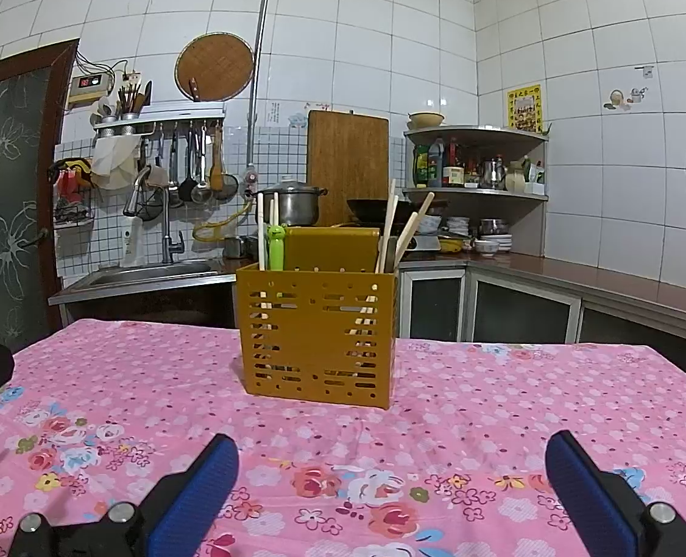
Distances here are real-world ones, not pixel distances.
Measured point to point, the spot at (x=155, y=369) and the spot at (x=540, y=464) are 43 cm apart.
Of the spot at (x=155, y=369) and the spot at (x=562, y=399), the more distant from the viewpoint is the spot at (x=155, y=369).
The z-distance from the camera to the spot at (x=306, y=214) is 138 cm.
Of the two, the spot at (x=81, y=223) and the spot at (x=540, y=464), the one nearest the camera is the spot at (x=540, y=464).
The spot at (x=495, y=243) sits 170 cm from the camera.
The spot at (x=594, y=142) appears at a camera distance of 139 cm.
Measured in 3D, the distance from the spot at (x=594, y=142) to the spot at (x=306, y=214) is 135 cm.
